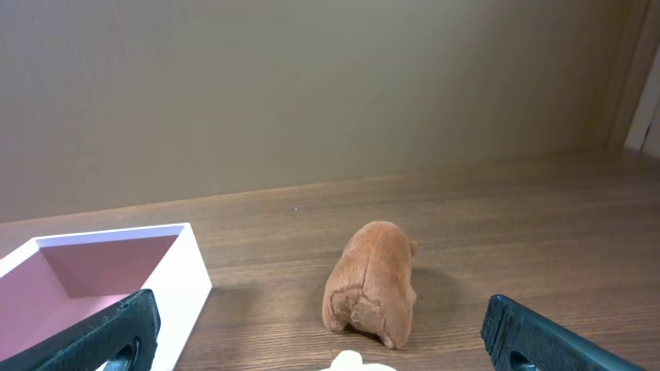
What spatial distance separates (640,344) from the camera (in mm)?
271

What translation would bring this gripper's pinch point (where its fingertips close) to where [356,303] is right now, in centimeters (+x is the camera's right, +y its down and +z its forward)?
(2.5, 6.5, 18.5)

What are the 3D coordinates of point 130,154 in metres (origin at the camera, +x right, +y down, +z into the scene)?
(-0.357, -0.055, 0.605)

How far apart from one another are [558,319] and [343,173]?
0.40 meters

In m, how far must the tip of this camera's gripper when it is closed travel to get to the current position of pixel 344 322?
0.23

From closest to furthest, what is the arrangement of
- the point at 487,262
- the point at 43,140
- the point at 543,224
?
the point at 487,262 → the point at 543,224 → the point at 43,140

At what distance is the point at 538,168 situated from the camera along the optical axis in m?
0.58

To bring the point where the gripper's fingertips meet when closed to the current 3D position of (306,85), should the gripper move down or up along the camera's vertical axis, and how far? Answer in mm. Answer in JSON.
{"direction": "up", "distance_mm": 200}

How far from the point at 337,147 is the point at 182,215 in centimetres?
30.0

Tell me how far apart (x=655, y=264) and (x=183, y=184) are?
2.244 ft

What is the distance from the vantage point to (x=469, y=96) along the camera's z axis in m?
0.57

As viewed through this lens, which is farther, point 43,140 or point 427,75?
point 43,140

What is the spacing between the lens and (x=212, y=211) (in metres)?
0.59

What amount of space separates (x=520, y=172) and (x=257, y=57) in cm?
48.1

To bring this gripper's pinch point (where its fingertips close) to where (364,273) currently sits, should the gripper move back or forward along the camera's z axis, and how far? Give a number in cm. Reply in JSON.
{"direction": "forward", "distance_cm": 18.4}

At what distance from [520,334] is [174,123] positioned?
60.8 cm

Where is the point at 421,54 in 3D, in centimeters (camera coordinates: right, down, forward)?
(15.3, -21.1, 53.9)

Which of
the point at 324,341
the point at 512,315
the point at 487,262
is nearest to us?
the point at 512,315

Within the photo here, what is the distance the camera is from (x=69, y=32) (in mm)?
515

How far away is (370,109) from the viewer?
0.58 meters

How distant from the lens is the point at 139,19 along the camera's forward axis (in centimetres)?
50.9

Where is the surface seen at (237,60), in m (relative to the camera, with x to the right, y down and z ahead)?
(-0.144, -0.200, 0.538)

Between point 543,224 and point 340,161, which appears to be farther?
point 340,161

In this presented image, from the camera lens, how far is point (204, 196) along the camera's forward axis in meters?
0.65

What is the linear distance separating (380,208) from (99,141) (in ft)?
1.66

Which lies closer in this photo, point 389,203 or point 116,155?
point 389,203

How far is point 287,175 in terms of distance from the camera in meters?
0.63
